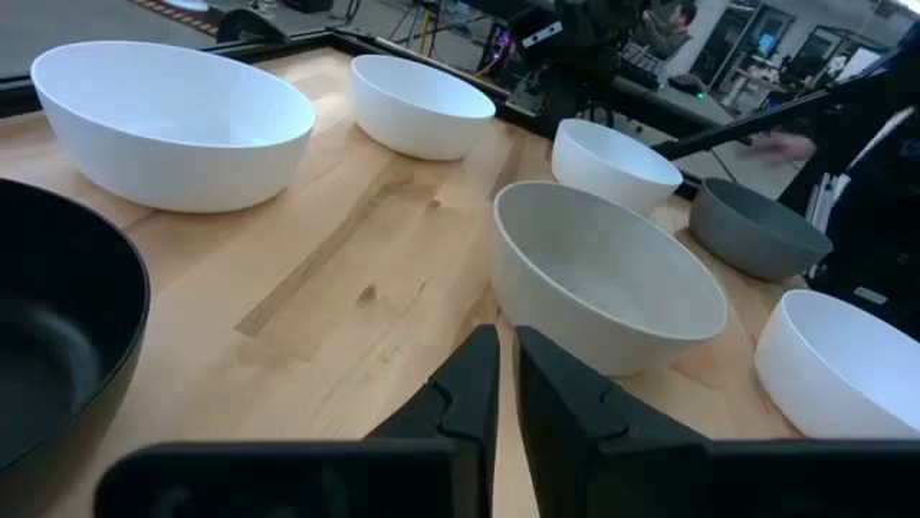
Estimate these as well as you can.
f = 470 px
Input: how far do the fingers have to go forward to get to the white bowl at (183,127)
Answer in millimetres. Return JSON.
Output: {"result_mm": 278}
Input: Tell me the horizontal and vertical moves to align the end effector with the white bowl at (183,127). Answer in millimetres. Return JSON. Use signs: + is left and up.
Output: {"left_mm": 230, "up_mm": 33}
